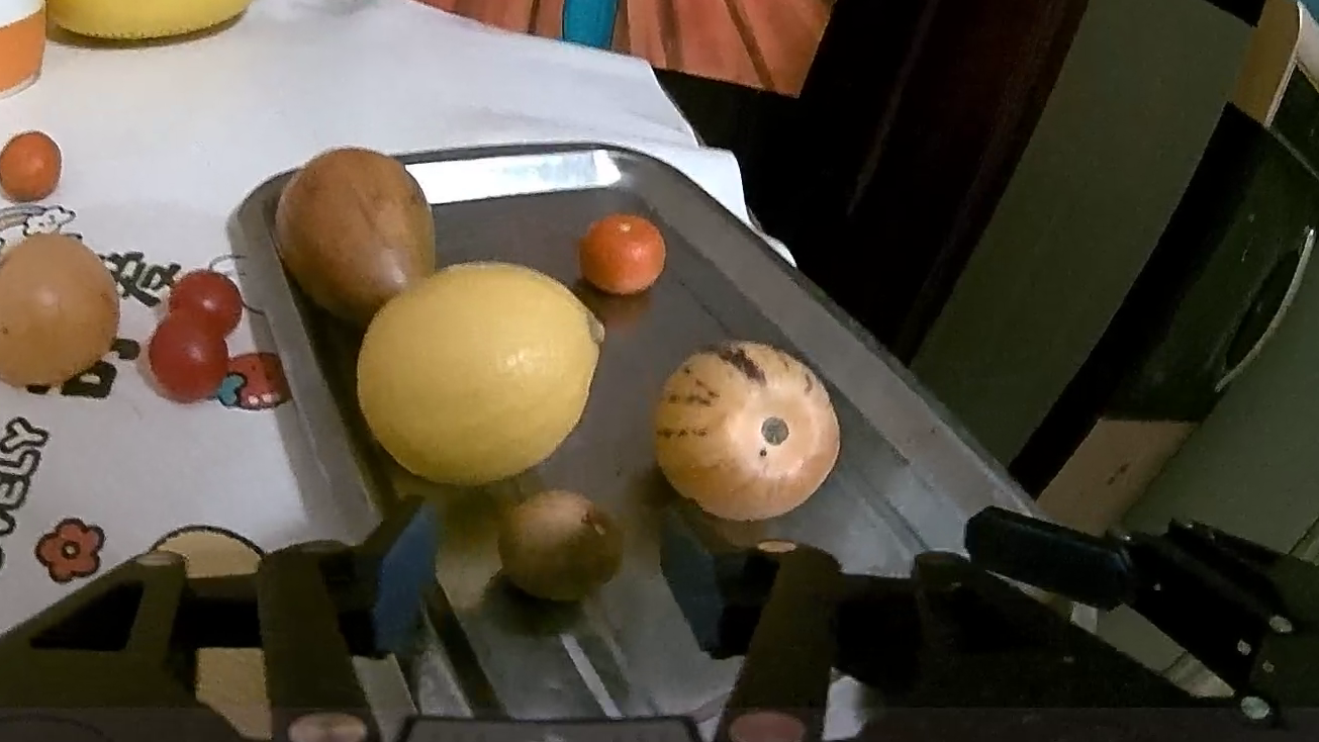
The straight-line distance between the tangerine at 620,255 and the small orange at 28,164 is twenty-five centimetres.
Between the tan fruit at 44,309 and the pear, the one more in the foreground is the tan fruit.
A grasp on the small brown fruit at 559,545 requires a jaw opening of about three centimetres.
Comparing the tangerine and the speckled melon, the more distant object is the tangerine.
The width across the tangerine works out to three centimetres.
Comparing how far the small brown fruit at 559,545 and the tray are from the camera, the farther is the tray.
